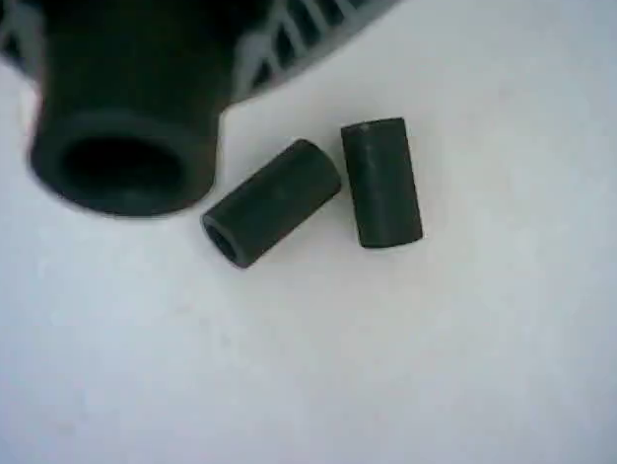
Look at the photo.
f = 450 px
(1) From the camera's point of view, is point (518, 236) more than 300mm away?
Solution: nope
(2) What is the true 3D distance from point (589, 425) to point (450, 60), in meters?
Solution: 0.201m
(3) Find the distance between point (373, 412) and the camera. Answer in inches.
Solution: 10.1in
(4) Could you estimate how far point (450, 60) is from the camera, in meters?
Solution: 0.248m
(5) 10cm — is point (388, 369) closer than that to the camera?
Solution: nope
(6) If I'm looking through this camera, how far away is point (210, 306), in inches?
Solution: 11.5in
